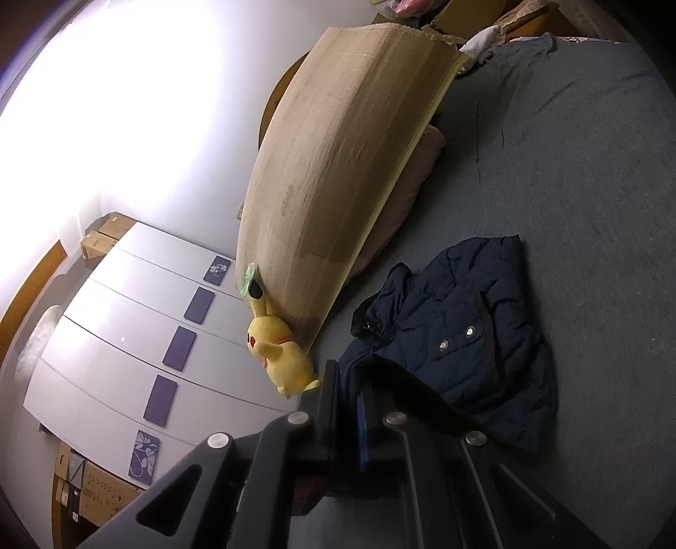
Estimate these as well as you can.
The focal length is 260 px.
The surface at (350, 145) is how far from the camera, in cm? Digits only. 45.4
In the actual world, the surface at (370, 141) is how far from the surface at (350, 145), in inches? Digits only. 1.6
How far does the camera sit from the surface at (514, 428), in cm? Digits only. 18.5
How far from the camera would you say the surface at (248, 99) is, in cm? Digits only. 127.3
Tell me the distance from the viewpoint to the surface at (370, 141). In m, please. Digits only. 0.435
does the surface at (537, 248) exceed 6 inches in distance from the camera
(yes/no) Yes
